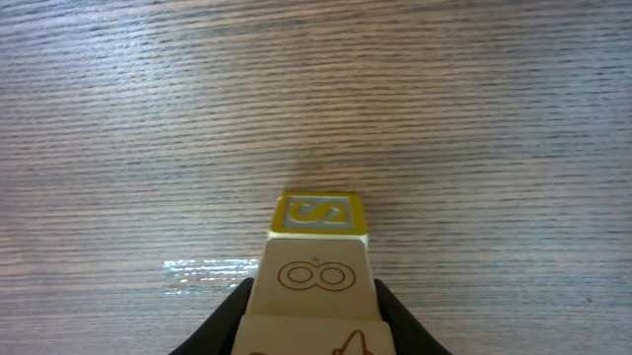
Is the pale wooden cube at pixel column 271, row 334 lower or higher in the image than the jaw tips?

lower

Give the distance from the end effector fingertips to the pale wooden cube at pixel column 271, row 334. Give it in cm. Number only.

3.2

